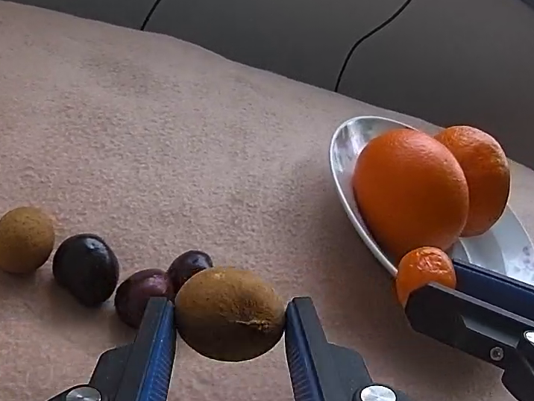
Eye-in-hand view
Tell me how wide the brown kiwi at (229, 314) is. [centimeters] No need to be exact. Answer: 3 centimeters.
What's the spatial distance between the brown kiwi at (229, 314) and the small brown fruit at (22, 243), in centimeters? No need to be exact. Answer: 9 centimeters.
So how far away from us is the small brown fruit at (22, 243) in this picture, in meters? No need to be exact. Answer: 0.16 meters.
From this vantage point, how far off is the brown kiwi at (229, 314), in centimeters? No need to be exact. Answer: 11 centimeters.
